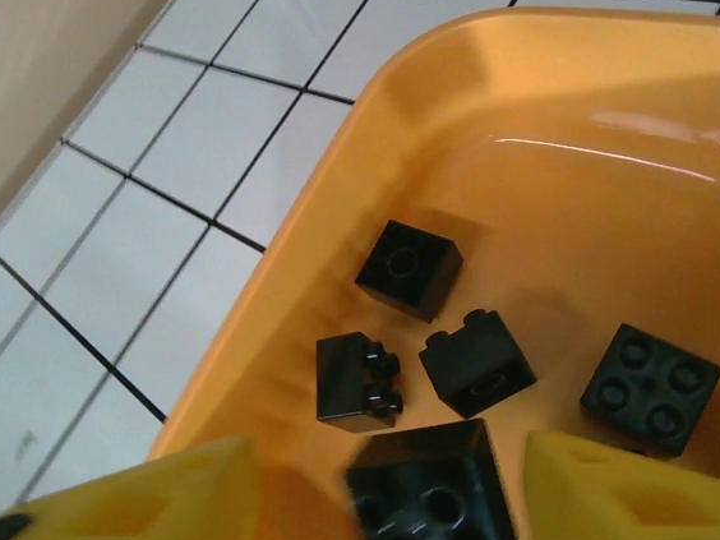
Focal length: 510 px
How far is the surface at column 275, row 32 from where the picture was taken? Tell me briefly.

Approximately 13.9 in.

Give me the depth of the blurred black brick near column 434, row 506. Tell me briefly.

Maybe 4.1 in.

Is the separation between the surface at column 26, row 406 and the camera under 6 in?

No.

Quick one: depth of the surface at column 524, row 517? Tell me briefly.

About 6.7 in from the camera.

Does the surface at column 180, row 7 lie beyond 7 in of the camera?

Yes.

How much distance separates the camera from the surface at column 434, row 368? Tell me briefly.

Maybe 6.8 in.

